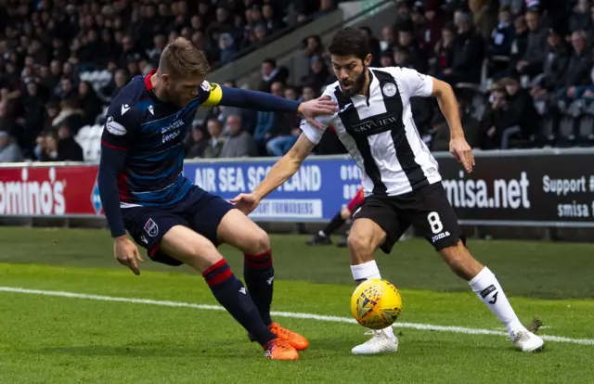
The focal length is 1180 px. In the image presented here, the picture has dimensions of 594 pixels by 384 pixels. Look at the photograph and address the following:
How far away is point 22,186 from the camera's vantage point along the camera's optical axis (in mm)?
22094

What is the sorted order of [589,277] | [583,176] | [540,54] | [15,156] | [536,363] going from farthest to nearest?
[15,156], [540,54], [583,176], [589,277], [536,363]

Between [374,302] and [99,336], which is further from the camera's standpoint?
[99,336]

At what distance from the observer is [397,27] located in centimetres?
2042

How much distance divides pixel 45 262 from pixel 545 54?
309 inches

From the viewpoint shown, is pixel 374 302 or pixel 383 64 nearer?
pixel 374 302

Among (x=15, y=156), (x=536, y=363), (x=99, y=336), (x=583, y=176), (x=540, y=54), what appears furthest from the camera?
(x=15, y=156)

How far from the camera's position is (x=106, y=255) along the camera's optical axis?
1616 cm

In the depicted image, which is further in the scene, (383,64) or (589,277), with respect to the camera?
(383,64)

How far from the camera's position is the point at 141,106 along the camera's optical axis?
7125 millimetres

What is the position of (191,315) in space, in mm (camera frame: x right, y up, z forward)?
(-851, -1001, 9562)

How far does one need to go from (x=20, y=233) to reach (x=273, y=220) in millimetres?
5193

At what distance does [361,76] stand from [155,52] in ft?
66.1

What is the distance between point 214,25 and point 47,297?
1569cm

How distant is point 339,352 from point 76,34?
2479cm

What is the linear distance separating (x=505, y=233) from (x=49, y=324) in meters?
8.25

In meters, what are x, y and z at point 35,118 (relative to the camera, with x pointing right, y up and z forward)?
(-6.11, 1.72, 27.67)

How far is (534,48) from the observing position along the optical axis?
17.6 m

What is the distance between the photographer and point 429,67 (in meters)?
19.5

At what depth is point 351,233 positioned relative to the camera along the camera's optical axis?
7395mm

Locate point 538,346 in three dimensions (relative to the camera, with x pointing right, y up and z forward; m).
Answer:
(1.45, -0.92, 7.08)

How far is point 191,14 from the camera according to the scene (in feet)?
90.5

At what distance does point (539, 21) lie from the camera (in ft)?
58.4
